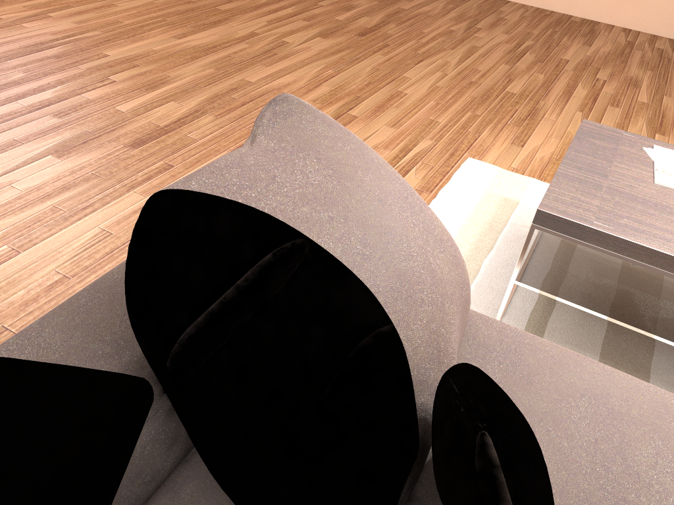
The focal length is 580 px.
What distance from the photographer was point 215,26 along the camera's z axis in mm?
4598

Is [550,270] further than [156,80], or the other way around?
[156,80]

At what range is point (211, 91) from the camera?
141 inches

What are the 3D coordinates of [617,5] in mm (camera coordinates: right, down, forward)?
(2877, -2533, 5982)

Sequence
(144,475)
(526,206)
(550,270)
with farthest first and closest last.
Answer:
1. (526,206)
2. (550,270)
3. (144,475)

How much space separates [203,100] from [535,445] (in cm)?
306

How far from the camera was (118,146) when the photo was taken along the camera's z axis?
2.92 m

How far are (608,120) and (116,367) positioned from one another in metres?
3.91

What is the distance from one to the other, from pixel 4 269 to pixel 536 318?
1980 mm

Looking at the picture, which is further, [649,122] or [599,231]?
[649,122]

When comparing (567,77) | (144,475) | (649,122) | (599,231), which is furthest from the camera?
(567,77)

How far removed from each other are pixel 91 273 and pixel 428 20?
171 inches

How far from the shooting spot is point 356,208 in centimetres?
97

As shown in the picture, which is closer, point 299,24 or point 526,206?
point 526,206

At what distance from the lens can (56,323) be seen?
0.93 meters

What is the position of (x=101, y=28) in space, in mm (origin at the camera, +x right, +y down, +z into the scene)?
(-1721, -1639, 4270)

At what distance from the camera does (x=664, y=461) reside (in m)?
1.08

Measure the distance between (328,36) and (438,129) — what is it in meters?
1.70

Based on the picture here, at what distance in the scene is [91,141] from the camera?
293 centimetres

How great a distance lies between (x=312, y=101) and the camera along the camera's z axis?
11.9 ft

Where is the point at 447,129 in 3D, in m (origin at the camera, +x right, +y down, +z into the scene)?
(0.67, -0.75, 3.53)

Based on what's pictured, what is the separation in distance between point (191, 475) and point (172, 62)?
347 cm

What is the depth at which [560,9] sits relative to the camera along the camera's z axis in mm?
6249
